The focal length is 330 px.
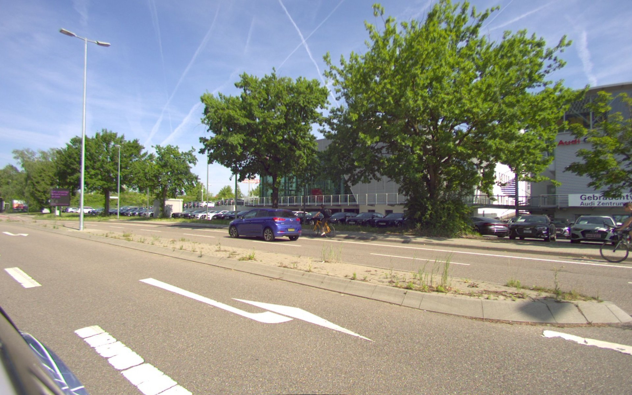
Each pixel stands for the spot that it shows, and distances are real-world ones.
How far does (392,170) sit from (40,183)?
87378mm

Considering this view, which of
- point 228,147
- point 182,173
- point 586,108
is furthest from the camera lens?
point 182,173

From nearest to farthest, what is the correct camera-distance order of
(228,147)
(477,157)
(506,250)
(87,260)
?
(87,260), (506,250), (477,157), (228,147)

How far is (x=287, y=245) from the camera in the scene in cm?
1331

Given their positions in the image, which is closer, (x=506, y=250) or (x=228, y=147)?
(x=506, y=250)

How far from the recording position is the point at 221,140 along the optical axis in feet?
70.7

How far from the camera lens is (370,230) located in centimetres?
2029

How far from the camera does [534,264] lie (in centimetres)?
898

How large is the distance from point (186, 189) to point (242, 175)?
596 inches

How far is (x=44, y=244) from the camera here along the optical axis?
13271 mm

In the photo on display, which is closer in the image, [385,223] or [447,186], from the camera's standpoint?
[447,186]

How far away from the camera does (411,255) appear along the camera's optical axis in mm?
10374

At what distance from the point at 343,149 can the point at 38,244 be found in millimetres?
14478

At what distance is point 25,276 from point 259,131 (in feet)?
65.2

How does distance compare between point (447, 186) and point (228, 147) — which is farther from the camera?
point (228, 147)

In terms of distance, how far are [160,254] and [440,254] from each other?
29.1 feet

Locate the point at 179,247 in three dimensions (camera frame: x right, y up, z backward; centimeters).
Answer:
(-373, -142, -931)

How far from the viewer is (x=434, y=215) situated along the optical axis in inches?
710

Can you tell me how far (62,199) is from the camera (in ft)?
170

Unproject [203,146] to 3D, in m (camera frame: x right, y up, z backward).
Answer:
(-7.98, 3.56, -24.40)

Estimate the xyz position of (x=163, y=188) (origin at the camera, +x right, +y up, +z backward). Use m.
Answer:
(-16.63, 0.89, -36.96)

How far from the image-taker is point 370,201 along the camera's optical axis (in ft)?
138

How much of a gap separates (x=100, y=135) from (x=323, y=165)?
50030 millimetres
